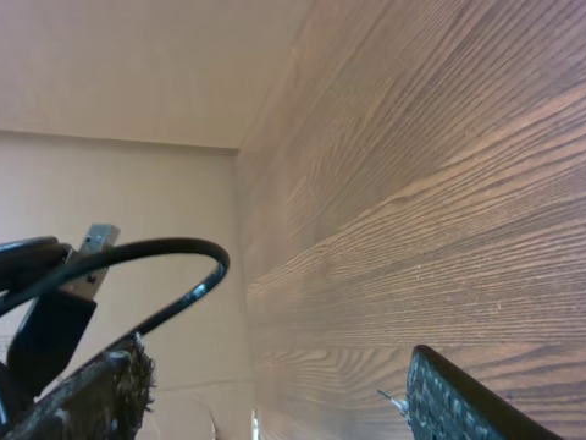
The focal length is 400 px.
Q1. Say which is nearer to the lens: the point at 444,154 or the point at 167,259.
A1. point at 444,154

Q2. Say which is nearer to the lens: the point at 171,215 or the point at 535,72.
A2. point at 535,72

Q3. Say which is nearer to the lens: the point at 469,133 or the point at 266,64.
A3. point at 469,133

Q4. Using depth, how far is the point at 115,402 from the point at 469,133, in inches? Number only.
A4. 13.5

